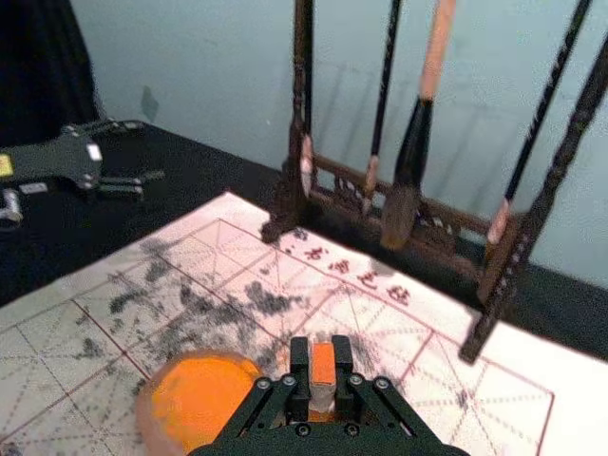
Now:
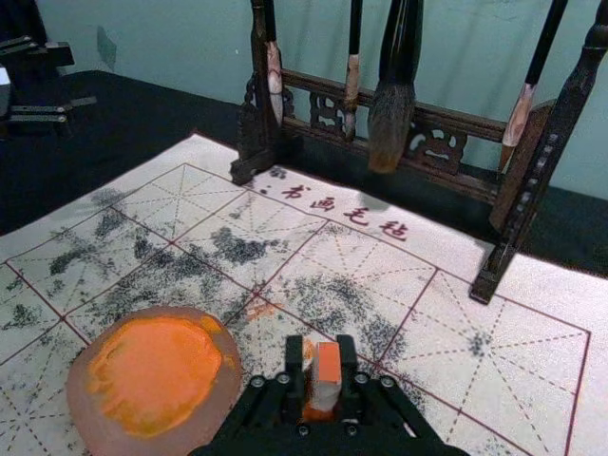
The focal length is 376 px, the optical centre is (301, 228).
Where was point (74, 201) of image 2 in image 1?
[125, 248]
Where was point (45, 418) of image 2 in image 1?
[115, 436]
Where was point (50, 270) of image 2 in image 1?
[110, 309]
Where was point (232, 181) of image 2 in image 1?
[261, 239]
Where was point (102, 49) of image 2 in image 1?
[145, 105]
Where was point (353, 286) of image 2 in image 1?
[364, 341]
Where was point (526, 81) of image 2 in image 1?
[505, 195]
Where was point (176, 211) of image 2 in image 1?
[214, 263]
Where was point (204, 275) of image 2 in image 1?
[240, 323]
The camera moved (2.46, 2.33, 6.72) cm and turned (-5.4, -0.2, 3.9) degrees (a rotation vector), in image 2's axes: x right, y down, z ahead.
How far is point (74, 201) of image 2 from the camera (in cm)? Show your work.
Match in image 1: (125, 248)
Lens distortion: small
Without the rotation = (125, 248) rotated by (5.4, 0.2, -3.9) degrees = (128, 224)
Parallax in x = 128 − 74 = 54 px
Pixels from centre = 128 − 301 = -173 px
Depth = (focal length × move right − pixels from centre × move ahead) ÷ parallax = (376 × 2.46 − (-173) × 6.72) ÷ 54 = (924.96 − (-1162.56)) ÷ 54 = 2087.52 ÷ 54 = 38.7 cm
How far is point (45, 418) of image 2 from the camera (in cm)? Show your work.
Match in image 1: (115, 436)
Lens distortion: small
Without the rotation = (115, 436) rotated by (5.4, 0.2, -3.9) degrees = (138, 403)
Parallax in x = 138 − 45 = 93 px
Pixels from centre = 138 − 301 = -163 px
Depth = (focal length × move right − pixels from centre × move ahead) ÷ parallax = (376 × 2.46 − (-163) × 6.72) ÷ 93 = (924.96 − (-1095.36)) ÷ 93 = 2020.32 ÷ 93 = 21.7 cm
